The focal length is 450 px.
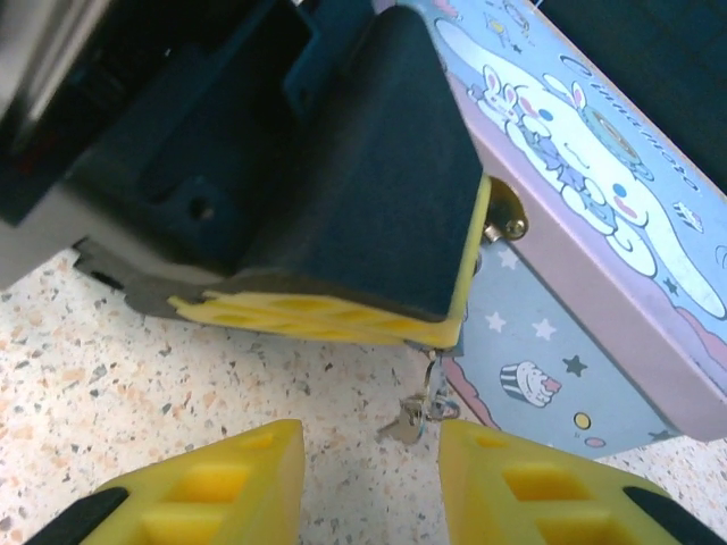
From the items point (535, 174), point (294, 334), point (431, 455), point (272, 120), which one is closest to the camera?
point (272, 120)

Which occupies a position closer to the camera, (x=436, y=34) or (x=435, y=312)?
(x=435, y=312)

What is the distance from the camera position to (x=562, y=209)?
12.4 centimetres

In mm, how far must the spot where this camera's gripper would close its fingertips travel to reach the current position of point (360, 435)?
58

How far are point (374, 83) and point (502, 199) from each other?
0.069 meters

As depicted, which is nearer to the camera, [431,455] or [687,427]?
[687,427]

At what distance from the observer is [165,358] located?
0.134 m

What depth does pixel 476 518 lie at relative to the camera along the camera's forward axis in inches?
2.58

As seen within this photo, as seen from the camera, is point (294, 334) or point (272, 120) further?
point (294, 334)

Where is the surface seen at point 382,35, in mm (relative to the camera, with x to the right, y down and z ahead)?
(3, -41, 75)

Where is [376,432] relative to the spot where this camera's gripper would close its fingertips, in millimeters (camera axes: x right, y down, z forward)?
(2, 18, 58)

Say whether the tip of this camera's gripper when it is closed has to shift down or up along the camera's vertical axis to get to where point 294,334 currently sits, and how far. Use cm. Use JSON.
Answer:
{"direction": "up", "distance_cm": 2.1}

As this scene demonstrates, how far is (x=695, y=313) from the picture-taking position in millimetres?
127

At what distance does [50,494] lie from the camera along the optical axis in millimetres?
106

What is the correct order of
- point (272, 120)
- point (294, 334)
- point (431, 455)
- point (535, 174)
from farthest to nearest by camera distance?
point (431, 455) > point (535, 174) > point (294, 334) > point (272, 120)

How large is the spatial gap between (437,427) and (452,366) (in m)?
0.023

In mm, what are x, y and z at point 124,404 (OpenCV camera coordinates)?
(-67, 36, 123)

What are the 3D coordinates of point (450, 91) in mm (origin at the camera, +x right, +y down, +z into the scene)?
(16, -35, 84)

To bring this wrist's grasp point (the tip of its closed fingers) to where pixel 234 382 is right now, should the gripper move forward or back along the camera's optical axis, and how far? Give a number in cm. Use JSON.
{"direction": "forward", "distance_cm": 4.6}

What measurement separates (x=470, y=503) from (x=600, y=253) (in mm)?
82

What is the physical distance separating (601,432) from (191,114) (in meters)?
0.143

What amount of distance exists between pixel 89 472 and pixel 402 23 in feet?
0.413

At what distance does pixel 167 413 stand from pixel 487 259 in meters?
0.104

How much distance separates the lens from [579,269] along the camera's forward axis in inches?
4.73

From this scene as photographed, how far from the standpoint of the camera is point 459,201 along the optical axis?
0.082 m

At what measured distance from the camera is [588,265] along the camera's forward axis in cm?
11.9

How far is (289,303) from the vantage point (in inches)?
2.62
